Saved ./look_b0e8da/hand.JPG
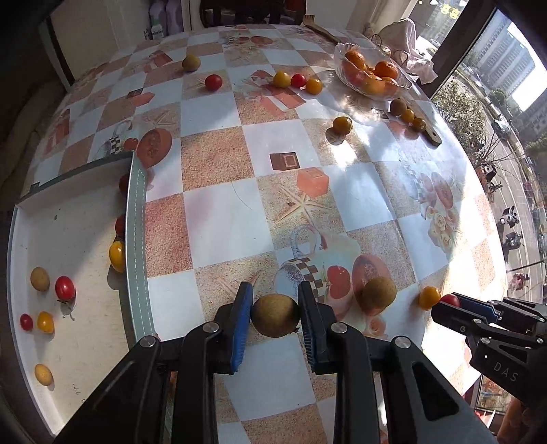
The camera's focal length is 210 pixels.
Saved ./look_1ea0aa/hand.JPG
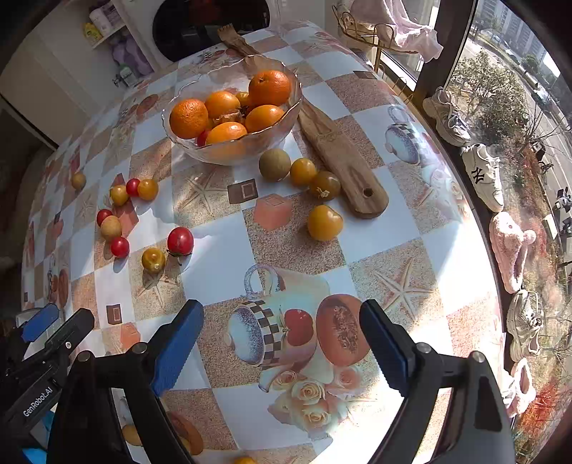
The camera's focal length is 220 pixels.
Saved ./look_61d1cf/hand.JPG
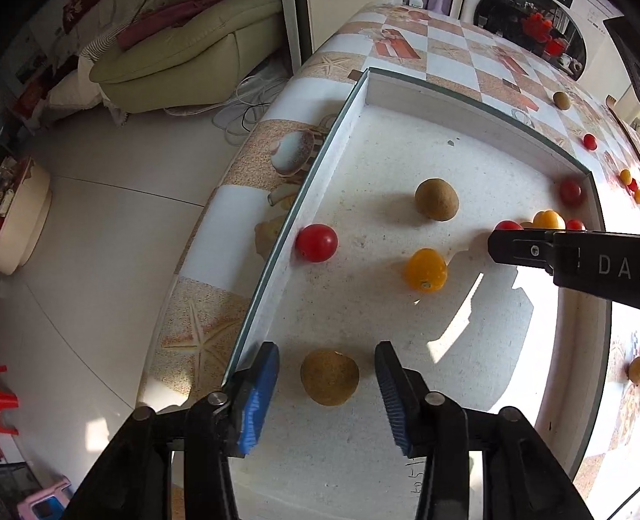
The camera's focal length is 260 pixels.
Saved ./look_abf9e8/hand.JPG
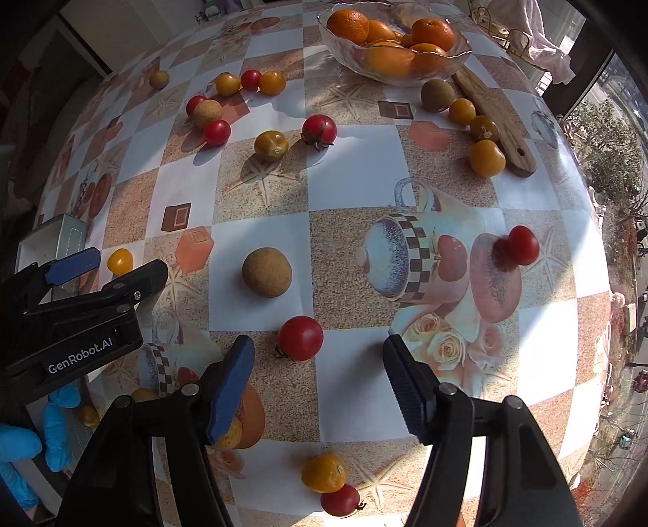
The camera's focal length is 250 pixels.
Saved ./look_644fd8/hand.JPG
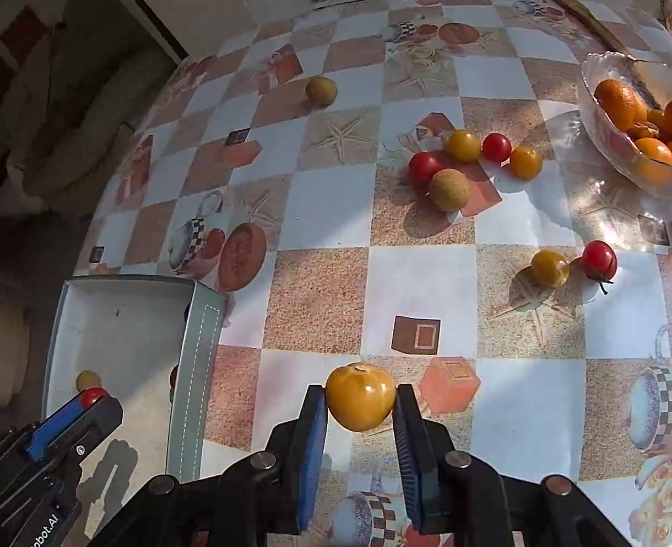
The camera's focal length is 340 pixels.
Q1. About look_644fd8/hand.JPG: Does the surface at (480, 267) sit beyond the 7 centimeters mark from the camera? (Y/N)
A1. Y

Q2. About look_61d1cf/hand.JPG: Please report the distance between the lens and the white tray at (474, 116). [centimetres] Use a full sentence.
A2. Looking through the camera, the white tray at (474, 116) is about 15.6 centimeters away.

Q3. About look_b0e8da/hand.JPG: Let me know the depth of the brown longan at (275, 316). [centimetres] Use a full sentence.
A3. Looking through the camera, the brown longan at (275, 316) is about 10.3 centimeters away.

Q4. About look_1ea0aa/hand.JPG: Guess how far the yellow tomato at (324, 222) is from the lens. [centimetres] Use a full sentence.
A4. The distance from the camera to the yellow tomato at (324, 222) is 14.2 centimeters.

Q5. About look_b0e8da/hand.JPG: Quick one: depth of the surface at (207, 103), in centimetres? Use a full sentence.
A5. The camera sees the surface at (207, 103) at a depth of 20.1 centimeters.

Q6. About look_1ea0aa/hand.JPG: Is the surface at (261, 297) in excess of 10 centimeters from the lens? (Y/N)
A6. Y

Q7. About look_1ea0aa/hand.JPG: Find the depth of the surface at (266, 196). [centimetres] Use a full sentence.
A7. The scene depth at the surface at (266, 196) is 17.5 centimeters.

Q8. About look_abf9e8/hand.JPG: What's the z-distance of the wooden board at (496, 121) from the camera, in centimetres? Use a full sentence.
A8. The wooden board at (496, 121) sits 12.7 centimeters from the camera.

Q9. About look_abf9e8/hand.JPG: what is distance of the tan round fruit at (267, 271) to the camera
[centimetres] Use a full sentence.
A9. In camera coordinates, the tan round fruit at (267, 271) has a depth of 11.6 centimeters.

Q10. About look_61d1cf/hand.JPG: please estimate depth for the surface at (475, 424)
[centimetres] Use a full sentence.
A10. The surface at (475, 424) appears at a camera distance of 6.0 centimeters.

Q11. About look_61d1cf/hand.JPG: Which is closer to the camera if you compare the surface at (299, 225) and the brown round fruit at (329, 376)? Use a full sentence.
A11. Of the surface at (299, 225) and the brown round fruit at (329, 376), the lower depth value goes to the brown round fruit at (329, 376).

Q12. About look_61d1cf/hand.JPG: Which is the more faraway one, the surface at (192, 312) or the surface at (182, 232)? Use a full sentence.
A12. Between the surface at (192, 312) and the surface at (182, 232), the greater distance from the camera belongs to the surface at (182, 232).

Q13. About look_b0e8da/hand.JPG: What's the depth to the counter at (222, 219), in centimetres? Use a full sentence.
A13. Along the camera's viewing axis, the counter at (222, 219) is 16.4 centimeters out.

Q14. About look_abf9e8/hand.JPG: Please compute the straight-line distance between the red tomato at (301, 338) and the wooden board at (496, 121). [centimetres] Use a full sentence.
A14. Between the red tomato at (301, 338) and the wooden board at (496, 121), the distance is 20.8 centimeters.

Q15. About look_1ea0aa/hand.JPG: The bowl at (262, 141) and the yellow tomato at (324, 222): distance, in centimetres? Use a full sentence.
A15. In the real scene, the bowl at (262, 141) and the yellow tomato at (324, 222) are separated by 7.4 centimeters, point to point.

